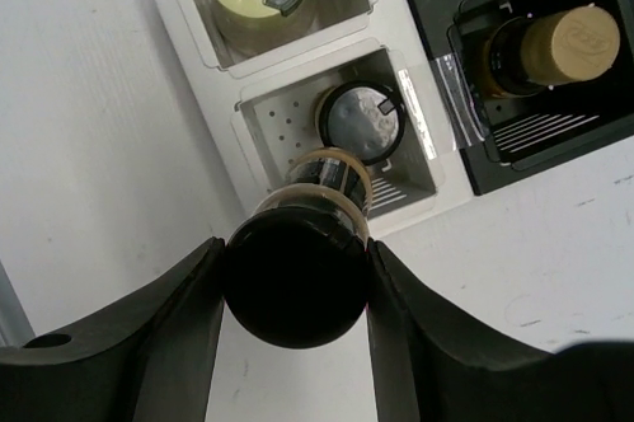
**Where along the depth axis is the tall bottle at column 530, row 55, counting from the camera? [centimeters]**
20.3

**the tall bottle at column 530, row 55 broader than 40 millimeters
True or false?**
false

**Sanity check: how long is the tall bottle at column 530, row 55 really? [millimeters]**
66

